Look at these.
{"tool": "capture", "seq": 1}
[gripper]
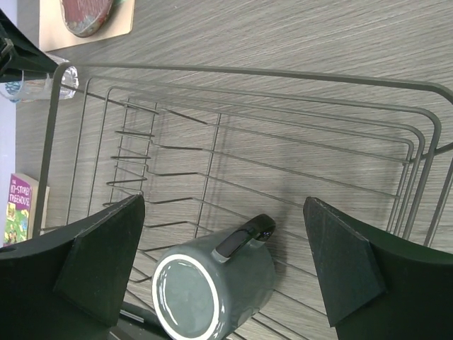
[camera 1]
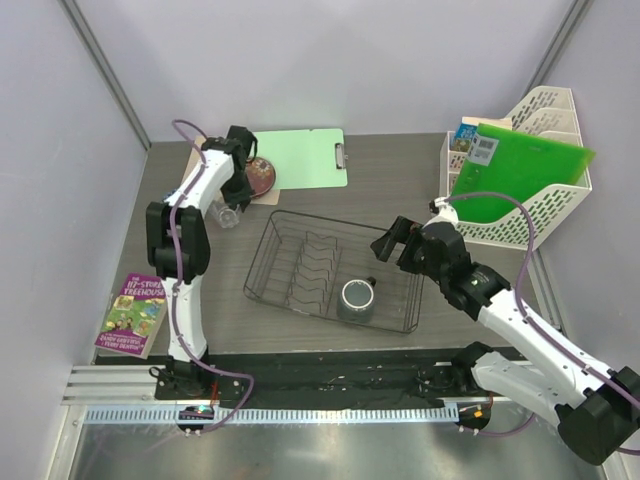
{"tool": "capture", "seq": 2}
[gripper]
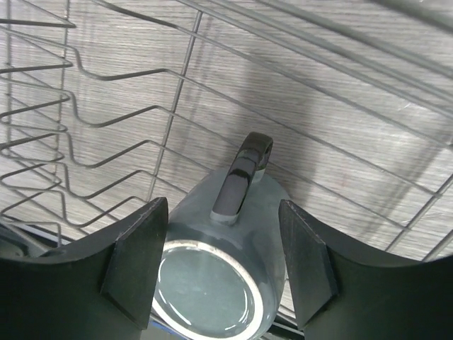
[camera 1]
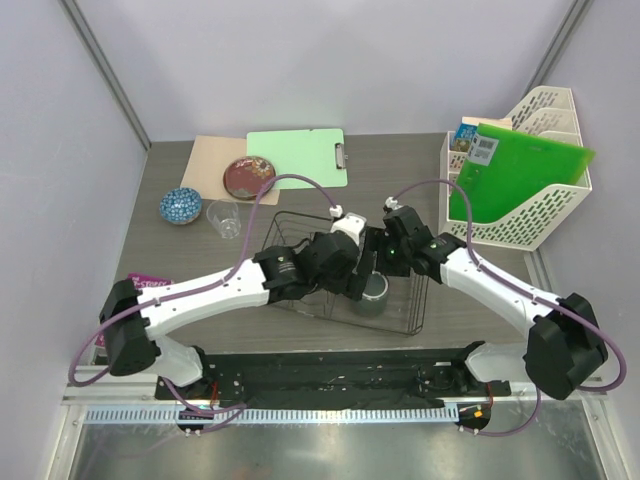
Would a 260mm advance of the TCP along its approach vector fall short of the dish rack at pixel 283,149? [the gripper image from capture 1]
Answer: no
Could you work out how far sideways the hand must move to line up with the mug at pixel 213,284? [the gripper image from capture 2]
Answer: 4mm left
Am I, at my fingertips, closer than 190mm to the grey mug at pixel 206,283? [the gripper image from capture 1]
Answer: yes
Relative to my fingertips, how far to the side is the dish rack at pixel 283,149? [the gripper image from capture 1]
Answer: 62mm right
